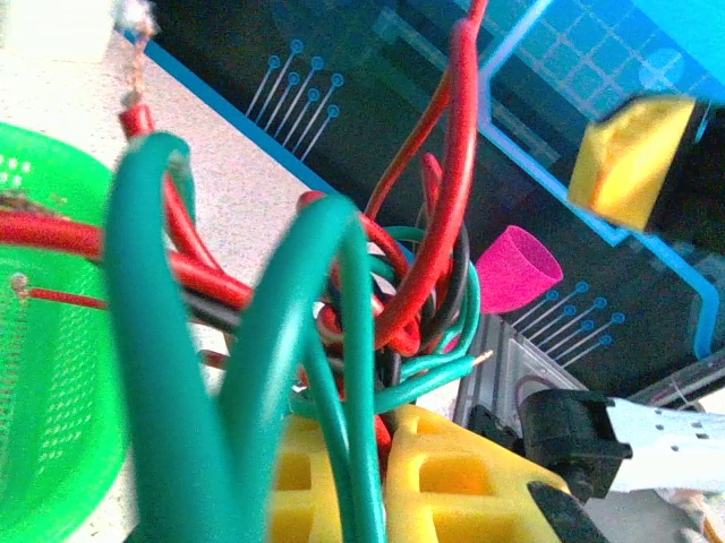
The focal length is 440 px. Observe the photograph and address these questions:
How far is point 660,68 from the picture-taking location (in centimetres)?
49.9

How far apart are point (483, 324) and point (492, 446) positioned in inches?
24.60

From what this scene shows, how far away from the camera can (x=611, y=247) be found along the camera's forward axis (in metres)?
0.610

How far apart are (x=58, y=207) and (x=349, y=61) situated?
0.428 metres

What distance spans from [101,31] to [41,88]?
0.109 meters

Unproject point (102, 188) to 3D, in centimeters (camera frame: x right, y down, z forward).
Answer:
(-18.0, -5.7, 30.2)

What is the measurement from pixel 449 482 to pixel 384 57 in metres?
0.605

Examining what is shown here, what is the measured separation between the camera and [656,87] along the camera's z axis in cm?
50.9

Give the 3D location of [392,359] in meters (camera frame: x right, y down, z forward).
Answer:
(0.006, 0.018, 0.092)

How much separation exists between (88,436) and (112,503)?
93mm

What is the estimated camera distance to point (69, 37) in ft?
1.615

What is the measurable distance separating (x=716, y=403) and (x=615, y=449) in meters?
0.453

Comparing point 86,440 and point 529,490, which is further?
point 86,440

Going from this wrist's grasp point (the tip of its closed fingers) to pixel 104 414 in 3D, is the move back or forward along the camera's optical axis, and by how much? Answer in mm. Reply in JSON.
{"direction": "forward", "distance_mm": 119}

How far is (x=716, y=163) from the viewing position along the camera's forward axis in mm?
191

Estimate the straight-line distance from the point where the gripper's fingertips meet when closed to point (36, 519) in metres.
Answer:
0.168

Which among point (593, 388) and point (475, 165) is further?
point (593, 388)

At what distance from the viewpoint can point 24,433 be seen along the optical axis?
26.0 cm

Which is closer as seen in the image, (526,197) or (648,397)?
(526,197)

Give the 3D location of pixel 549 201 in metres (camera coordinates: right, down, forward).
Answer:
(0.260, -0.096, 0.608)

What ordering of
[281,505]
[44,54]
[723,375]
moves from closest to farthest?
[281,505]
[44,54]
[723,375]

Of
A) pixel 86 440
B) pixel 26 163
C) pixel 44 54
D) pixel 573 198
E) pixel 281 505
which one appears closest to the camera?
pixel 281 505

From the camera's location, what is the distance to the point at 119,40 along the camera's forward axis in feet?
1.991

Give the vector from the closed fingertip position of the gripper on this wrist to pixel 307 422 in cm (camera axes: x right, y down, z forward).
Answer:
(-1.1, -0.7, -1.3)

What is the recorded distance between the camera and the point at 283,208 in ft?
1.876

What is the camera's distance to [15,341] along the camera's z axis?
29.4cm

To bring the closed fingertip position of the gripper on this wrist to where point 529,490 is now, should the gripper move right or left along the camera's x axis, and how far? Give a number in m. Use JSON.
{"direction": "right", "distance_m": 0.022}
